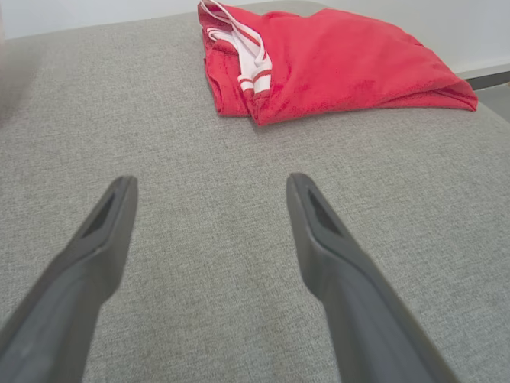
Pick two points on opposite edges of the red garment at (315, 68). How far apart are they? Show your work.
Actual size: about 20.6 cm
Endpoints: (205, 58), (465, 82)
Apparent size = sqrt((465 - 205)^2 + (82 - 58)^2) = 261 px
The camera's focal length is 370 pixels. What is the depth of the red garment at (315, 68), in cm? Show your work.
Distance = focal length * actual size / apparent size = 370 * 20.6 / 261 = 29.2 cm
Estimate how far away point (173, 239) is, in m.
0.20
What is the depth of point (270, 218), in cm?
21.4
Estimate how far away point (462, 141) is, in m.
0.26
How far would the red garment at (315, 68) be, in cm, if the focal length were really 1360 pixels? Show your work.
Distance = focal length * actual size / apparent size = 1360 * 20.6 / 261 = 107.3 cm
